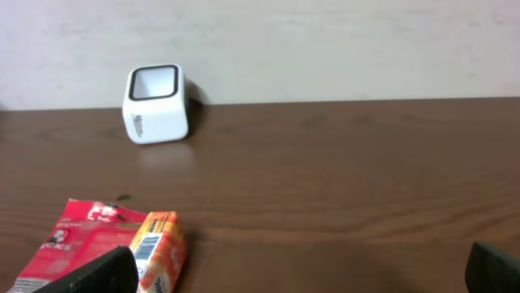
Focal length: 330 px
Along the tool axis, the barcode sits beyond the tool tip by 13 cm.
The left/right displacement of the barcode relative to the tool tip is 11 cm to the left.
